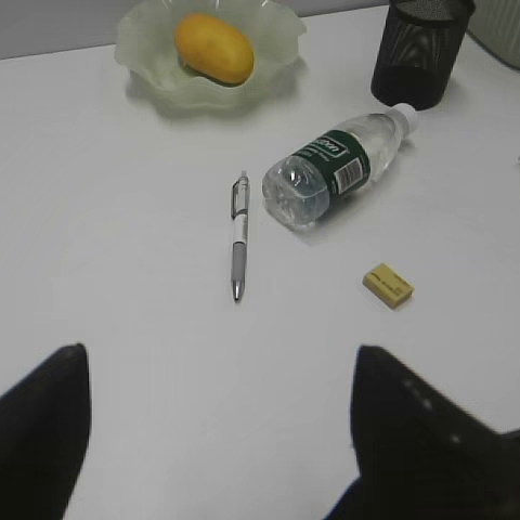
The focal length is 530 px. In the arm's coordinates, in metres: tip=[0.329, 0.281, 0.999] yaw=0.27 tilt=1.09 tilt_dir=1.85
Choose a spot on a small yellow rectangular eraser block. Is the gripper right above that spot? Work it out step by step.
Small yellow rectangular eraser block: at (386, 284)
Going straight down, the gripper lands: below the image
Offset right in the image ≈ 0.133 m
Offset up in the image ≈ 0.195 m
Image right, in the arm's axes = (cos(yaw), sin(yaw)) = (cos(0.27), sin(0.27)) = (0.964, 0.267)
Image up, in the arm's axes = (-sin(yaw), cos(yaw)) = (-0.267, 0.964)
Move = offset right × image right + offset up × image up = 0.133 × (0.964, 0.267) + 0.195 × (-0.267, 0.964) = (0.076, 0.223) m
New position = tip + move = (0.329, 0.281) + (0.076, 0.223) = (0.405, 0.504) m
Distance to move = √(0.076² + 0.223²) = 0.236 m
Lined up (within 0.02 m)? 0.236 ≥ 0.02, so no
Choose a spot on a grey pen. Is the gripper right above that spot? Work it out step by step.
Grey pen: at (242, 189)
Going straight down, the gripper lands: below the image
Offset right in the image ≈ 0.025 m
Offset up in the image ≈ 0.307 m
Image right, in the arm's axes = (cos(yaw), sin(yaw)) = (cos(0.27), sin(0.27)) = (0.964, 0.267)
Image up, in the arm's axes = (-sin(yaw), cos(yaw)) = (-0.267, 0.964)
Move = offset right × image right + offset up × image up = 0.025 × (0.964, 0.267) + 0.307 × (-0.267, 0.964) = (-0.058, 0.303) m
New position = tip + move = (0.329, 0.281) + (-0.058, 0.303) = (0.271, 0.584) m
Distance to move = √((-0.058)² + 0.303²) = 0.309 m
Lined up (within 0.02 m)? 0.309 ≥ 0.02, so no
